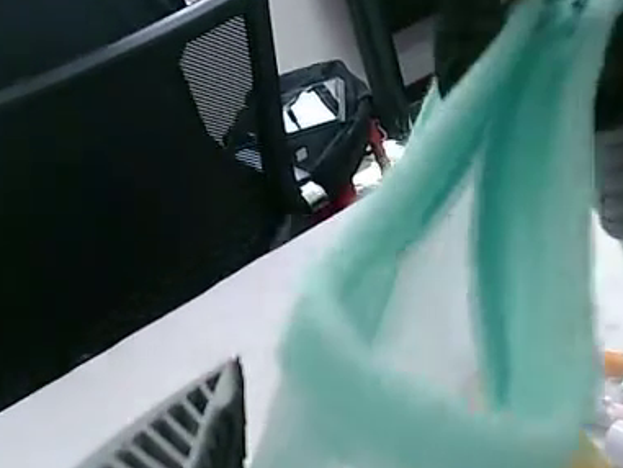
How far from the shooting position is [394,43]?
2185mm

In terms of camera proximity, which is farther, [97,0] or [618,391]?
[97,0]

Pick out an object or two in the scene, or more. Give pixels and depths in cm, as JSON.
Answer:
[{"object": "chair", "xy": [94, 174], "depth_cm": 68.6}]

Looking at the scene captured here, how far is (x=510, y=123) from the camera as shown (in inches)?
4.57

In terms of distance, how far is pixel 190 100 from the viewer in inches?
28.35

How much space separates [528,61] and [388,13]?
213.0cm

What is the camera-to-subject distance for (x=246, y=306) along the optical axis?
0.534 metres

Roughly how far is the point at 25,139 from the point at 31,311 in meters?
0.191

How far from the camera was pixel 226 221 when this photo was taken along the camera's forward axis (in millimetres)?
812

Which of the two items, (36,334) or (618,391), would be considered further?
(36,334)

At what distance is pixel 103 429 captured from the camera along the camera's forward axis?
46.2cm

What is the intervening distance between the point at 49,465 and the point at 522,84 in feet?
1.372

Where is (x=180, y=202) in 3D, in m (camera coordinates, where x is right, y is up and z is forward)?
(-0.136, 0.033, 0.763)

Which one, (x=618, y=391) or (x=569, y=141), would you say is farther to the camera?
(x=618, y=391)

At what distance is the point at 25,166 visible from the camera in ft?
2.106

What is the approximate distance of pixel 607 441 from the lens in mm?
332

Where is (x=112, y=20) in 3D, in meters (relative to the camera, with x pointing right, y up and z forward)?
(-0.202, 0.216, 0.746)

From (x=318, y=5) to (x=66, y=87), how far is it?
176.2 cm
